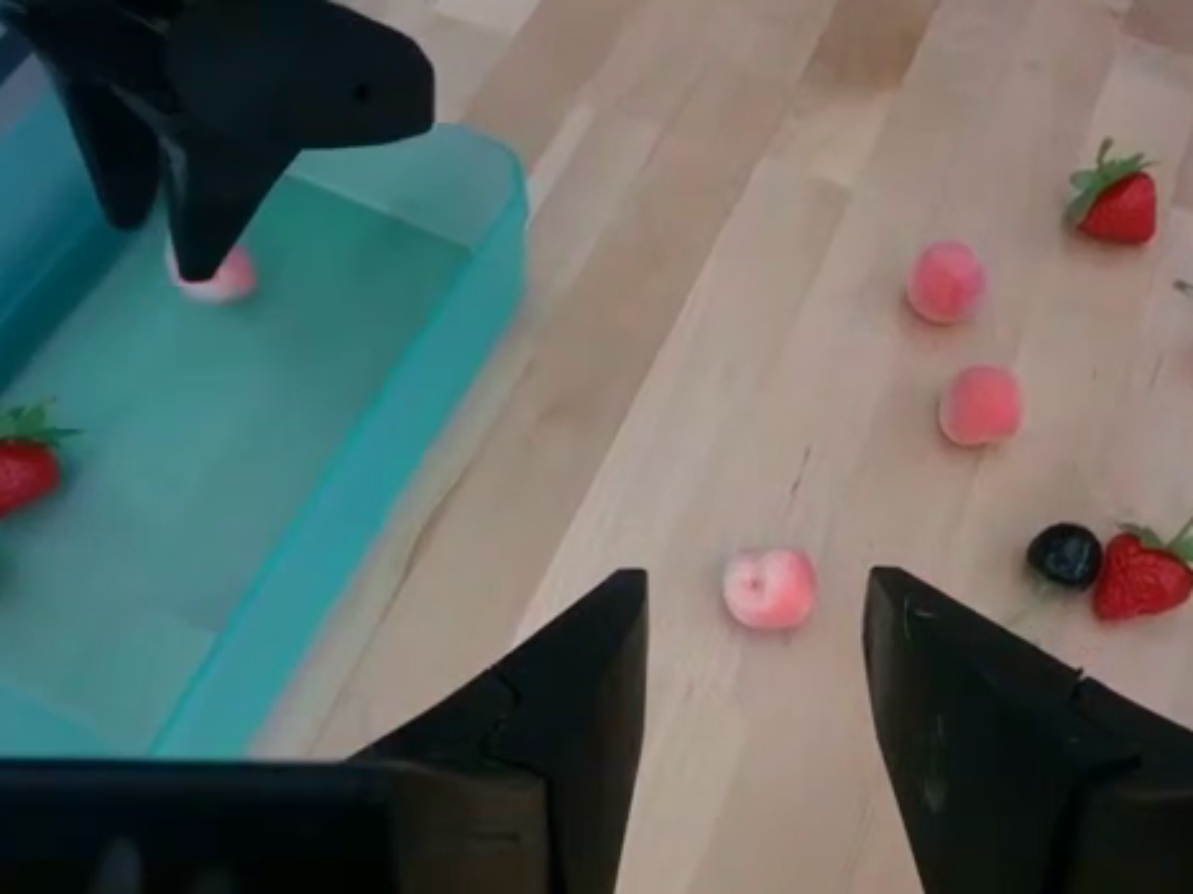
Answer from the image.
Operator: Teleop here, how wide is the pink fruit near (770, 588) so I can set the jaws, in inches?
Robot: 1.3 in.
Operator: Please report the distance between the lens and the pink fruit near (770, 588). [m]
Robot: 0.293 m.
